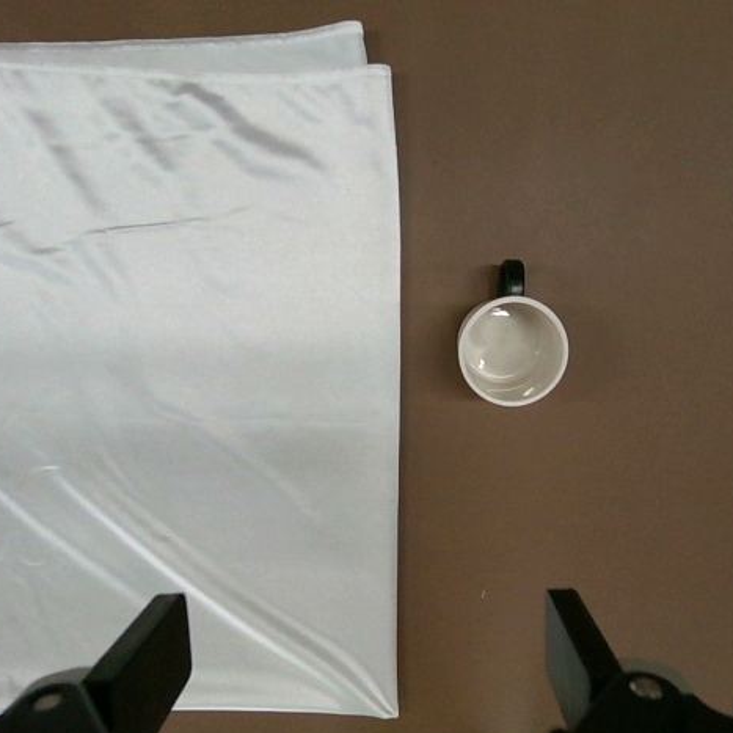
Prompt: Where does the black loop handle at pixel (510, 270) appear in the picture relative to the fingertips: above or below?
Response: above

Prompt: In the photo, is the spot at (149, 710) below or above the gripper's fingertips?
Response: below

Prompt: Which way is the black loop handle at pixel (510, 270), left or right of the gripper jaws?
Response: right

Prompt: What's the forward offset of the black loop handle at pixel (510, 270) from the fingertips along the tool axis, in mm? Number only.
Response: 399

